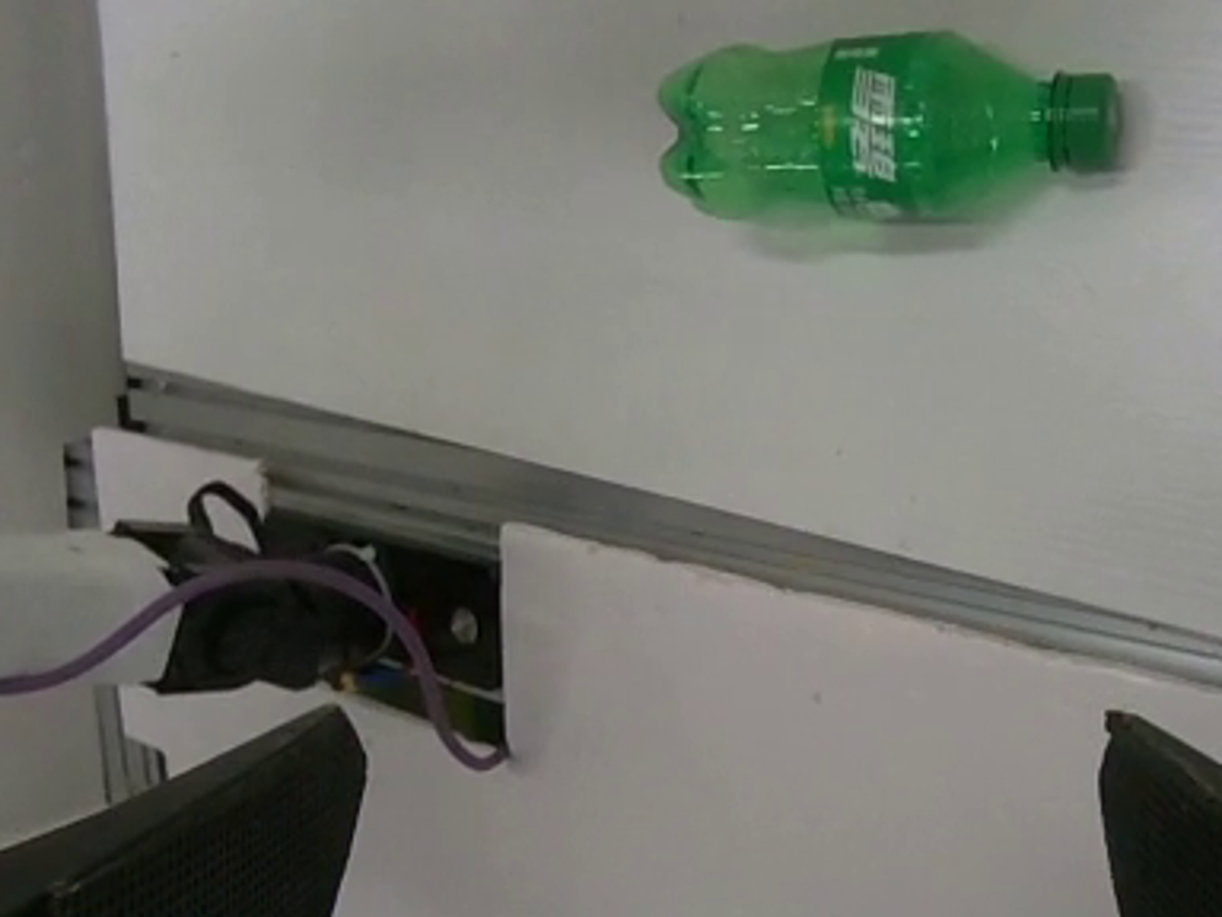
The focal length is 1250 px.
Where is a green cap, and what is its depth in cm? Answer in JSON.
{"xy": [1086, 119], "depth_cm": 40.8}
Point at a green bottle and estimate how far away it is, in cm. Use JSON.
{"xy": [911, 125], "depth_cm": 41.2}
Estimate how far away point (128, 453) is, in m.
0.820
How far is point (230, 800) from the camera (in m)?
0.116
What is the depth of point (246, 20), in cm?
67.5
